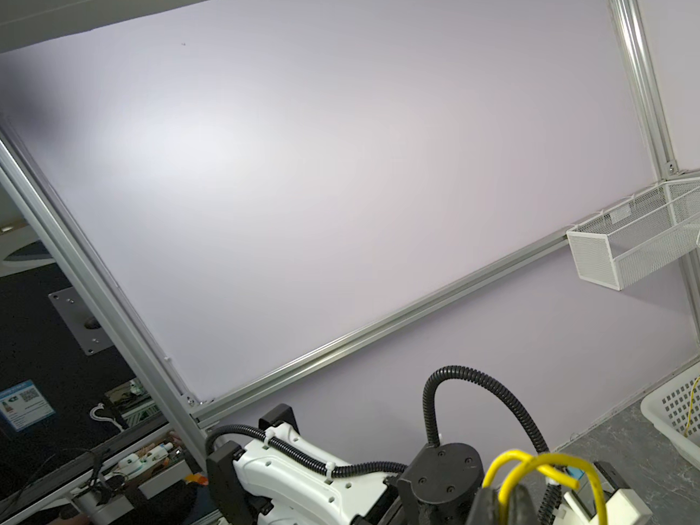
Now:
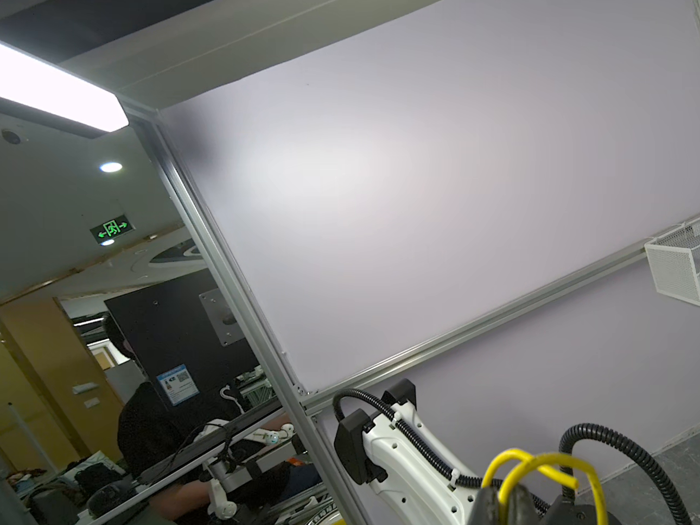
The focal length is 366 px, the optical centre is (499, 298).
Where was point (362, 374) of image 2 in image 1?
[270, 376]
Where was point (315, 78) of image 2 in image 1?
[193, 37]
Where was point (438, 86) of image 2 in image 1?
[345, 58]
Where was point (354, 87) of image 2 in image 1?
[244, 51]
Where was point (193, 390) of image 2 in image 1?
[46, 410]
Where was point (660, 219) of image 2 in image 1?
[580, 207]
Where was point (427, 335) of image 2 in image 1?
[344, 330]
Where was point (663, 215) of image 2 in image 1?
[583, 203]
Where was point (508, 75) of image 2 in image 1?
[423, 52]
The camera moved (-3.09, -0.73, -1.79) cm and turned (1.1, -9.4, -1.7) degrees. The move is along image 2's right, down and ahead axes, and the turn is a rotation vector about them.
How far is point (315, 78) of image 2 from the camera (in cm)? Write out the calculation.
In image 1: (193, 37)
Lens distortion: small, but non-square pixels can throw off triangulation
Depth ≈ 64.9 cm
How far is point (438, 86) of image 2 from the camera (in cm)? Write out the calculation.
In image 1: (345, 58)
Lens distortion: small, but non-square pixels can throw off triangulation
Depth ≈ 67.7 cm
